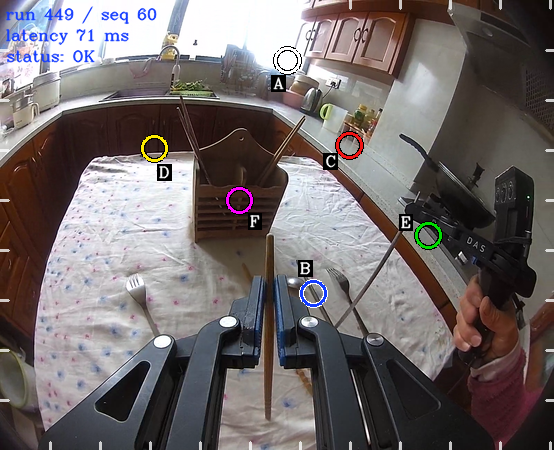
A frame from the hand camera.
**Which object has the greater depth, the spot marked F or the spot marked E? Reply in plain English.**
The spot marked E lies farther out.

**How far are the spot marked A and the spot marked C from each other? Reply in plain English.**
They're about 134.4 cm apart.

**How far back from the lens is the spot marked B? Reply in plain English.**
34.5 cm or so.

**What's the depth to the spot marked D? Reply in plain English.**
Roughly 117.7 cm from the viewpoint.

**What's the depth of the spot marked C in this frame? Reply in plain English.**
Close to 101.0 cm.

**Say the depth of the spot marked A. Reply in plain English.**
Approximately 160.4 cm.

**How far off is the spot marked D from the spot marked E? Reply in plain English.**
~148.3 cm

